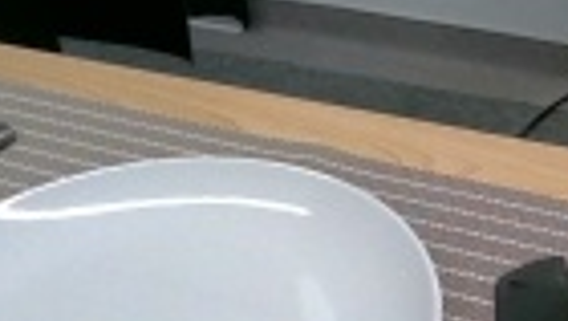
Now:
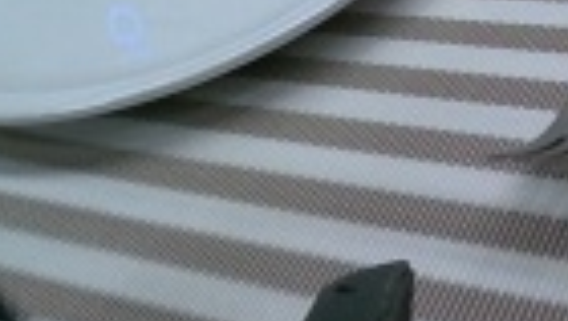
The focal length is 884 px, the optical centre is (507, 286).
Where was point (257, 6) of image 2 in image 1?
out of view
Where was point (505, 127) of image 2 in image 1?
out of view
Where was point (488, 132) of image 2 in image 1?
out of view
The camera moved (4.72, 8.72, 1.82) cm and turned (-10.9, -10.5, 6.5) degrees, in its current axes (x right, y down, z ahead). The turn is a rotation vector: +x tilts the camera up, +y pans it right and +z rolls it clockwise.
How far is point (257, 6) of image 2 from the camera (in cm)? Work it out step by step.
Same point in image 1: out of view, so can't triangulate
Depth by eye ≈ 27.3 cm
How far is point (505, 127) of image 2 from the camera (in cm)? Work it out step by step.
Same point in image 1: out of view, so can't triangulate
Depth by eye ≈ 21.9 cm
